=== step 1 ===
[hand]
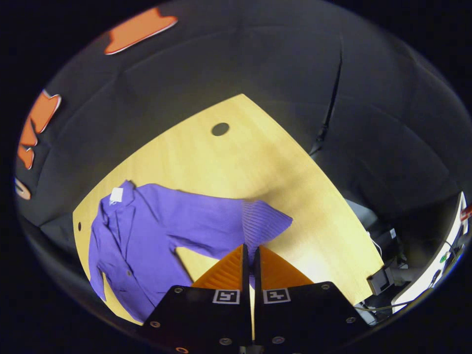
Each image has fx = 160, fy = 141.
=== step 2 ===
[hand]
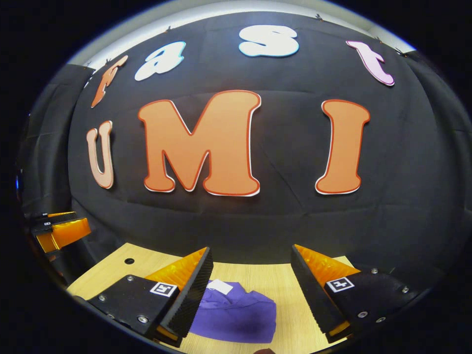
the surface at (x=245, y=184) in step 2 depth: 40.8 cm
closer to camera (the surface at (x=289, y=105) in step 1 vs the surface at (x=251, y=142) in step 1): The surface at (x=251, y=142) in step 1
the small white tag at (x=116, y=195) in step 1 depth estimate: 42.1 cm
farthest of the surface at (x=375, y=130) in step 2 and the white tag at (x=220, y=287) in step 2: The white tag at (x=220, y=287) in step 2
